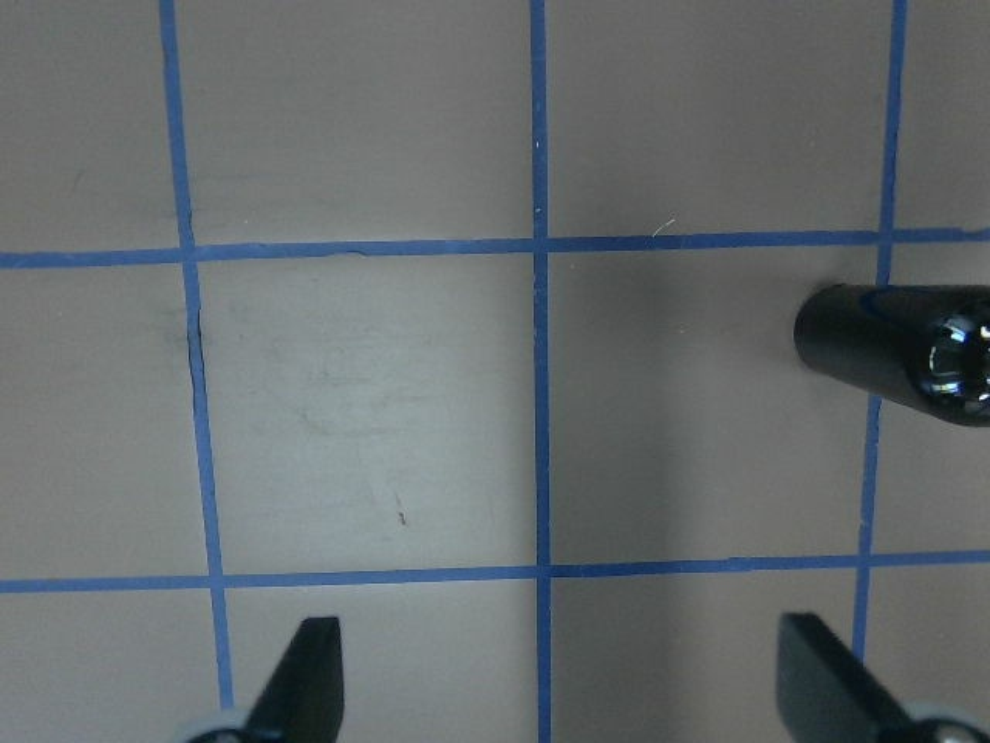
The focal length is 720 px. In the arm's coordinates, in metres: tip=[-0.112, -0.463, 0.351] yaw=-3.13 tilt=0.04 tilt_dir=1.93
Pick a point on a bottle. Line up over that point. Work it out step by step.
Bottle: at (913, 344)
Spot straight below the gripper: (510, 384)
Error right in the image: about 0.199 m
Error up in the image: about 0.042 m
Image right, in the arm's axes = (cos(yaw), sin(yaw)) = (cos(-3.13), sin(-3.13)) = (-1.000, -0.012)
Image up, in the arm's axes = (-sin(yaw), cos(yaw)) = (0.012, -1.000)
Move = error right * image right + error up * image up = 0.199 * (-1.000, -0.012) + 0.042 * (0.012, -1.000) = (-0.198, -0.044) m
Goal = tip + move = (-0.112, -0.463) + (-0.198, -0.044) = (-0.310, -0.507) m
Distance to move = sqrt((-0.198)^2 + (-0.044)^2) = 0.203 m
Lined up to begin with (within 0.02 m)? 0.203 >= 0.02, so no
